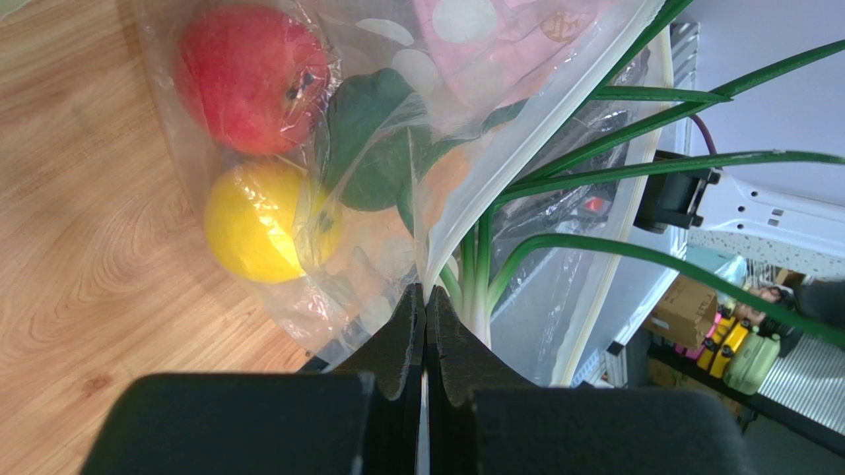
distance from camera to the yellow fruit seen at x=251, y=206:
9 inches
the red fruit seen at x=251, y=68 depth value:
8 inches
gripper opening for the yellow fruit seen at x=251, y=206:
2 inches
